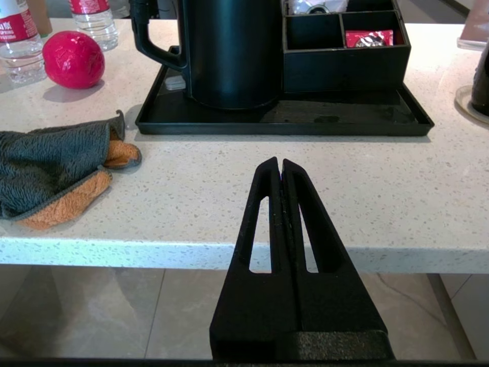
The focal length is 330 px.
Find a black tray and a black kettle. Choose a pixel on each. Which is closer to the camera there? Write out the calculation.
Black tray: pixel (379, 112), depth ~ 44.2 cm
Black kettle: pixel (229, 59), depth ~ 39.7 cm
Compare the depths: 39.7 < 44.2
Closer: black kettle
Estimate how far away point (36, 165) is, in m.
0.322
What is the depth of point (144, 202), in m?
0.329
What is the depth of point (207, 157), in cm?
37.9
